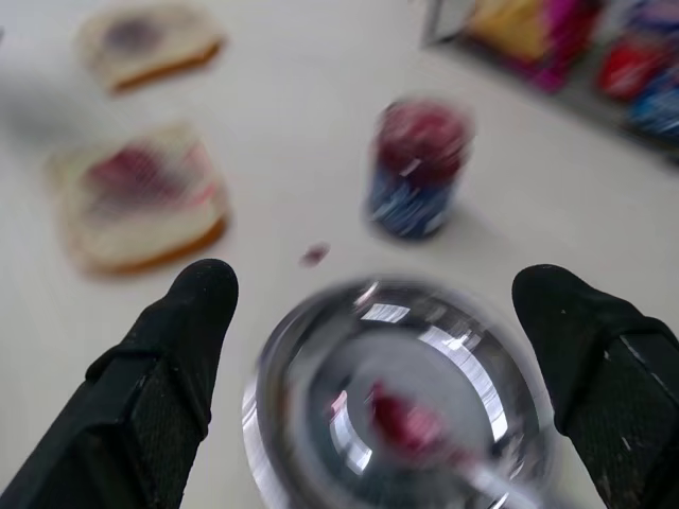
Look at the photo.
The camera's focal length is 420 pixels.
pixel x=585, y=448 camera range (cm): 7.5
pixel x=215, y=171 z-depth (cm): 31.8
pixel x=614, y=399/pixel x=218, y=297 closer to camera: pixel x=614, y=399
